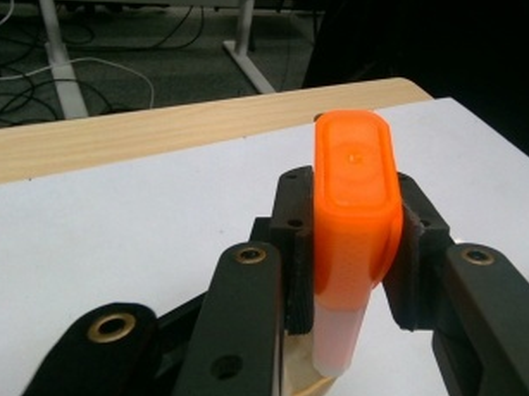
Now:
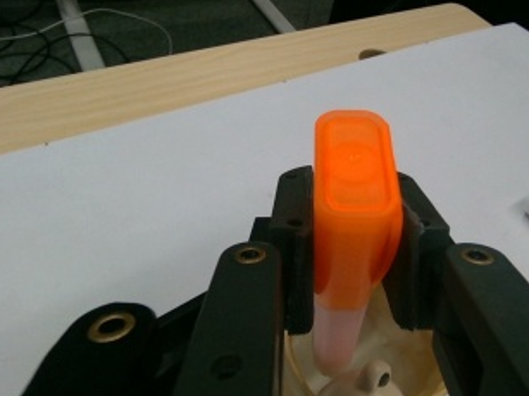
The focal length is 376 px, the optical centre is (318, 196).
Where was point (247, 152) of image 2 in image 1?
[207, 195]
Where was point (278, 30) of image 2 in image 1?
[256, 87]
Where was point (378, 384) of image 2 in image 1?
hidden
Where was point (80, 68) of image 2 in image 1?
[61, 111]
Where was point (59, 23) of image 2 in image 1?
[46, 68]
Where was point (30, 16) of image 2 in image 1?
[18, 60]
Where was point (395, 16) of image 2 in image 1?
[351, 86]
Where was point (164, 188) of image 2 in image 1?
[131, 222]
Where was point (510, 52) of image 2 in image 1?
[446, 122]
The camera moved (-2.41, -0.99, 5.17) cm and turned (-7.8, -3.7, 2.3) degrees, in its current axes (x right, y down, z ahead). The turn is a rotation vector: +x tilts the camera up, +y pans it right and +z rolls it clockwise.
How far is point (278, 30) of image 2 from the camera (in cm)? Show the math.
In image 1: (256, 87)
Lens distortion: small
With the camera's turn undone = (256, 87) rotated by (7.8, 3.7, -2.3) degrees = (273, 32)
Disparity in x = 273 - 278 = -5 px, too small to triangulate
Depth ≈ 149.2 cm
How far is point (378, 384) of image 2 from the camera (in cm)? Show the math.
In image 1: hidden, so can't triangulate
Depth ≈ 11.3 cm
